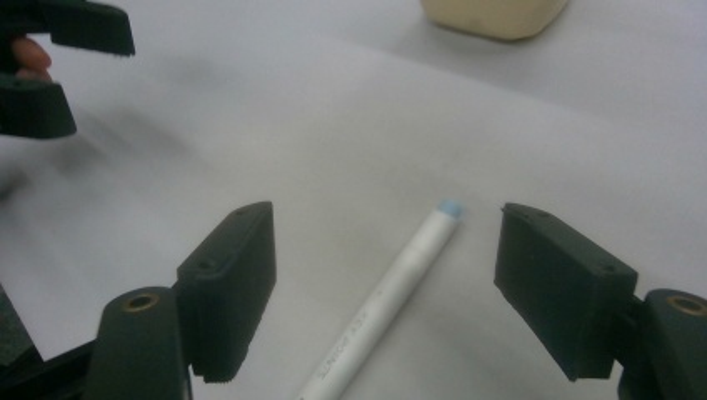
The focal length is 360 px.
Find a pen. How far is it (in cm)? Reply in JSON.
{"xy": [392, 292], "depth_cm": 14.3}
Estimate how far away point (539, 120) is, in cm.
18.4
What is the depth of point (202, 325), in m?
0.067
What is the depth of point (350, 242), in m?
0.168
